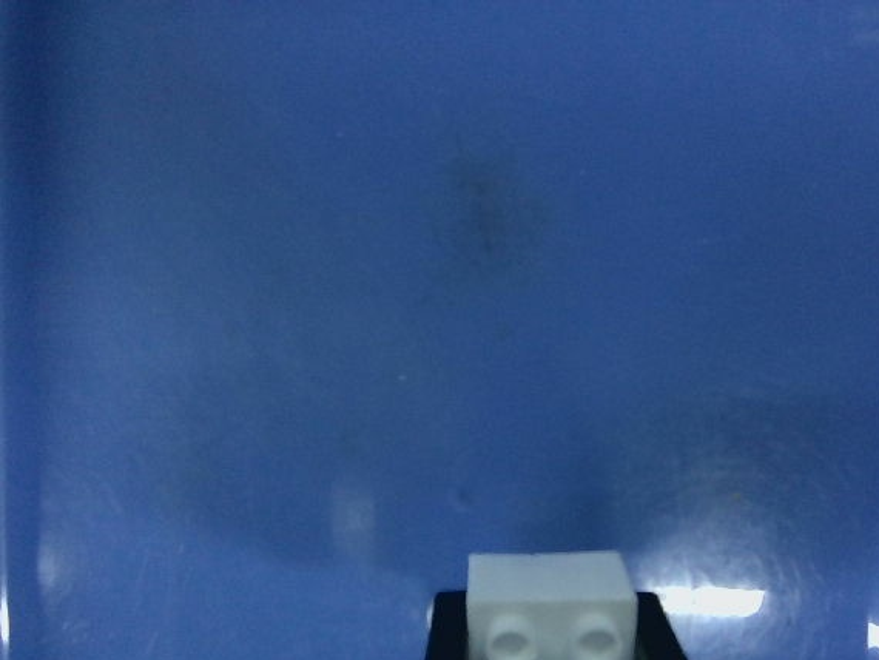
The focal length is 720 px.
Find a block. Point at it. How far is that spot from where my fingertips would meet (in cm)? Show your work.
Where the fingertips would meet: at (552, 629), depth ≈ 16.0 cm
Block: at (549, 617), depth ≈ 13.7 cm
Forward = object depth − fingertip depth = 13.7 − 16.0 = -2.3 cm
Right of the fingertips ≈ -0.2 cm
Down from the fingertips ≈ -1.1 cm
Total distance = √(forward² + right² + down²) = √((-2.3)² + (-0.2)² + (-1.1)²) = 2.6 cm
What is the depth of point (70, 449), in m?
0.172
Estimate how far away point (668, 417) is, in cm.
17.7
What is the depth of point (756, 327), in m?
0.177
